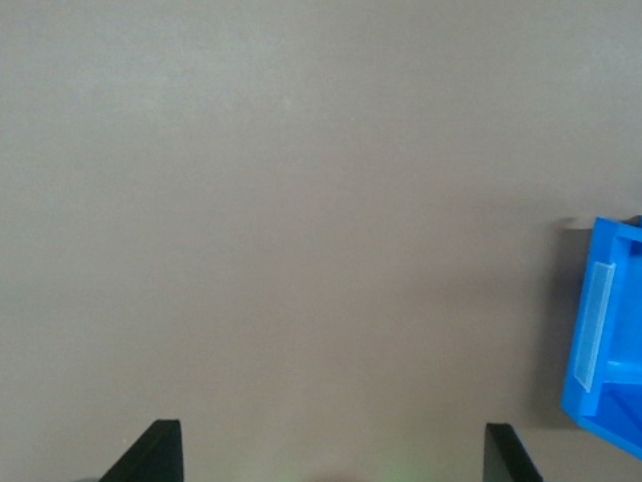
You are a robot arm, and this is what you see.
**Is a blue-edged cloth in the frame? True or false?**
false

**How far does the spot at <560, 243> sit from the spot at <602, 229> (centimeters)? Leave out the unit.**
5.9

**How much deeper does the spot at <244, 312> sit in the image than the spot at <559, 13> (centimeters)? Leave out the unit.**
11.4

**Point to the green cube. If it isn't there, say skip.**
skip

